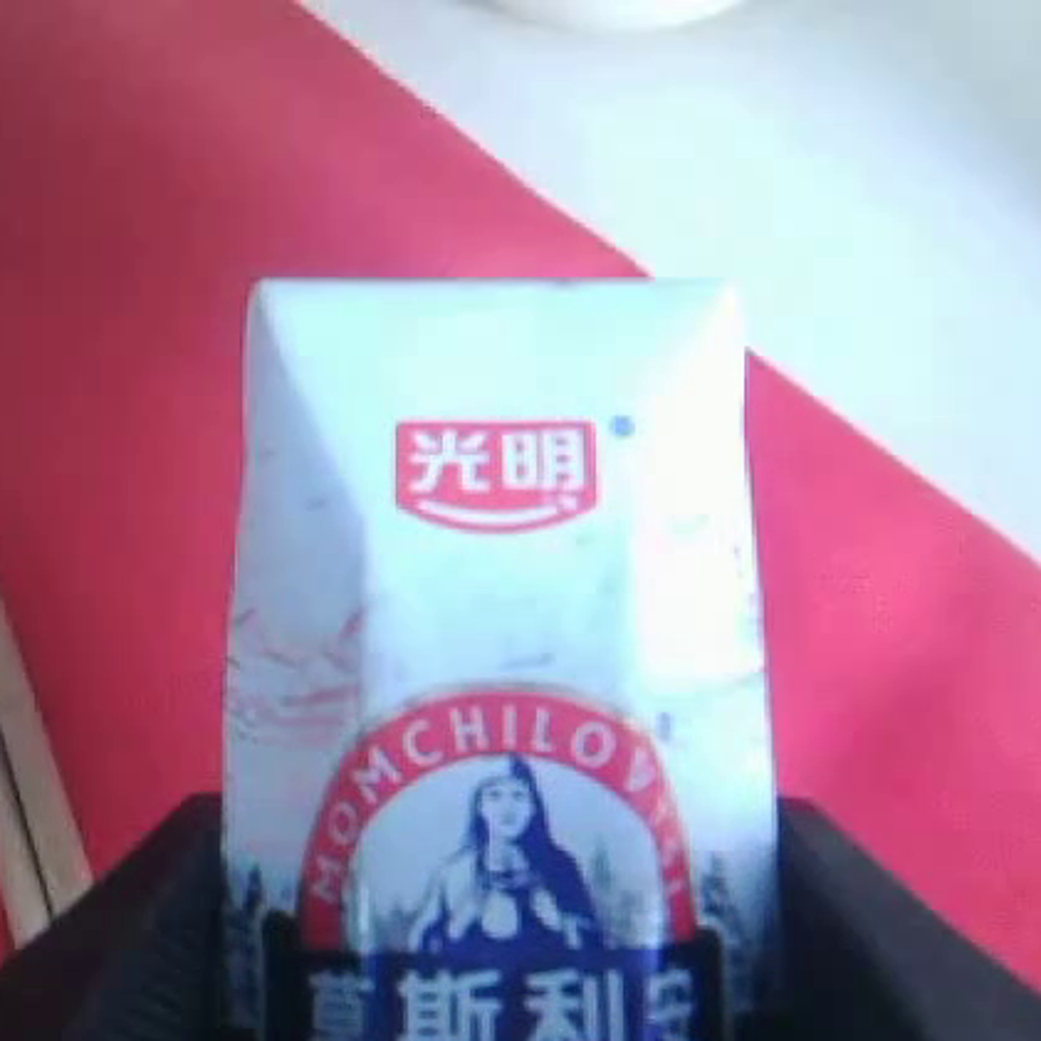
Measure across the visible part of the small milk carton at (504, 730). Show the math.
Physical size ≈ 4.4 cm
Edges: (226, 730), (770, 730)
Size in the image = 770 − 226 = 544 px
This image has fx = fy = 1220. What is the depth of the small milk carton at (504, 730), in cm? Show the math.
Depth = focal length × physical size / size in the image = 1220 × 4.4 / 544 = 9.9 cm
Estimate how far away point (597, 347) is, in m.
0.105
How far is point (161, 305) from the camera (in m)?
0.208
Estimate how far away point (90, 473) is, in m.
0.199
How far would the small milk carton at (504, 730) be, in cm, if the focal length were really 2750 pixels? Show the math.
Depth = focal length × physical size / size in the image = 2750 × 4.4 / 544 = 22.2 cm
